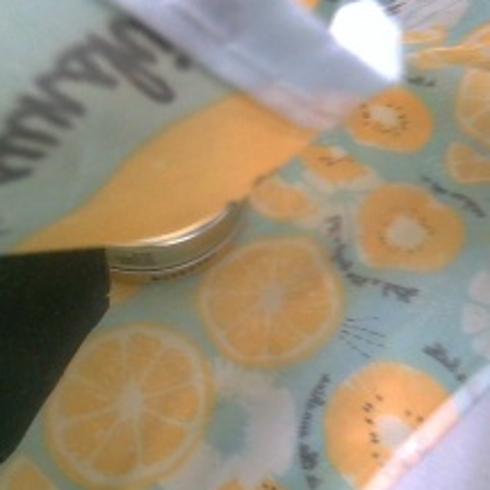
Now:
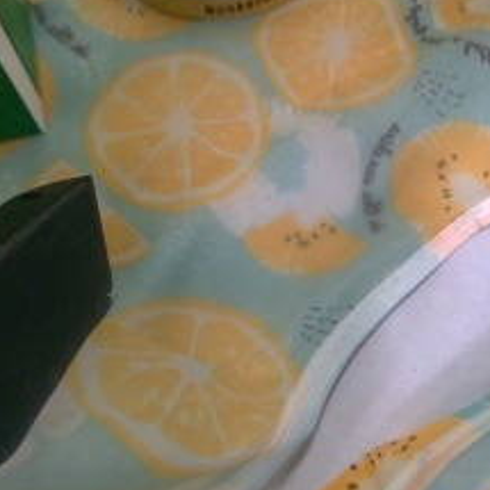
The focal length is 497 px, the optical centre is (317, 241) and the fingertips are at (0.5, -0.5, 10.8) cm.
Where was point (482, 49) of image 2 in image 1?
[398, 289]
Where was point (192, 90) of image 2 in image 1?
[142, 362]
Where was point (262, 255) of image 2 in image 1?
out of view
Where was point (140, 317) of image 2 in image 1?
out of view
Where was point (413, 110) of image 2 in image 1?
[341, 357]
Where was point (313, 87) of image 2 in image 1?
[251, 340]
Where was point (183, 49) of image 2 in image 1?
[132, 319]
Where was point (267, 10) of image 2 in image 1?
[207, 267]
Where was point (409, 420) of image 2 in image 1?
out of view
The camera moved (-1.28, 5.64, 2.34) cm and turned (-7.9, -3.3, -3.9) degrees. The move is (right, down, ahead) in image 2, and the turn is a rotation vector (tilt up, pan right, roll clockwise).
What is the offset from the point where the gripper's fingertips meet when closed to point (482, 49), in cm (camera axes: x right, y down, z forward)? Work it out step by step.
Same point in image 1: (398, 289)
Lens distortion: small
With the camera's turn undone = (398, 289) rotated by (7.9, 3.3, 3.9) degrees = (426, 227)
Shift in y = 227 - 49 = 178 px
Pixels from centre = 227 - 241 = -14 px
Depth = (focal length × move down - pixels from centre × move ahead) / shift = (497 × 5.64 - (-14) × 2.34) / 178 = (2803.08 - (-32.76)) / 178 = 2835.84 / 178 = 15.9 cm
Right of the camera = (x - centre x) × depth / focal length = (482 - 317) × 15.9 / 497 = 5.3 cm
Down from the camera = (y - centre y) × depth / focal length = (49 - 241) × 15.9 / 497 = -6.1 cm
From the fingertips = (right, down, depth) - fingertips = (5.3, -6.1, 15.9) - (0.5, -0.5, 10.8) = (4.8, -5.6, 5.1) cm
Is that point where the fingertips would close? no
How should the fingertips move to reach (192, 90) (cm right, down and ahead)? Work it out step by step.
Same point in image 1: (142, 362)
Lens distortion: small
With the camera's turn undone = (142, 362) rotated by (7.9, 3.3, 3.9) degrees = (172, 279)
Shift in y = 279 - 90 = 189 px
Pixels from centre = 279 - 241 = 38 px
Depth = (focal length × move down - pixels from centre × move ahead) / shift = (497 × 5.64 - 38 × 2.34) / 189 = (2803.08 - 88.92) / 189 = 2714.16 / 189 = 14.4 cm
Right of the camera = (x - centre x) × depth / focal length = (192 - 317) × 14.4 / 497 = -3.6 cm
Down from the camera = (y - centre y) × depth / focal length = (90 - 241) × 14.4 / 497 = -4.4 cm
From the fingertips = (right, down, depth) - fingertips = (-3.6, -4.4, 14.4) - (0.5, -0.5, 10.8) = (-4.1, -3.9, 3.6) cm
Is that point where the fingertips would close? no
